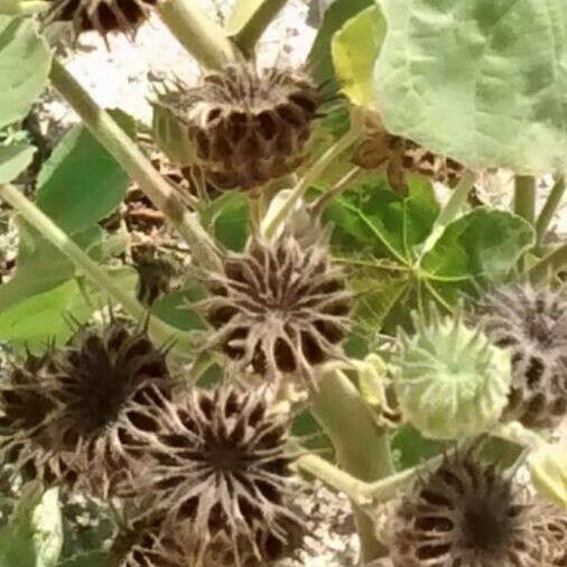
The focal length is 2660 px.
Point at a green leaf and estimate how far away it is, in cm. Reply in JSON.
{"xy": [82, 179], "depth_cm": 49.9}
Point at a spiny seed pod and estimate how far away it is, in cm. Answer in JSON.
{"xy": [249, 123], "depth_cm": 40.7}
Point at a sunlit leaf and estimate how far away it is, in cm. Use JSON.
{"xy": [359, 55], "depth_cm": 42.1}
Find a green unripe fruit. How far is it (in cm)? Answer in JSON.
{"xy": [451, 379], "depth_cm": 38.5}
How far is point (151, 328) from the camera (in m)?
0.419
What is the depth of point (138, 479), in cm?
38.8
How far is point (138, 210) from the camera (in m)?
0.654
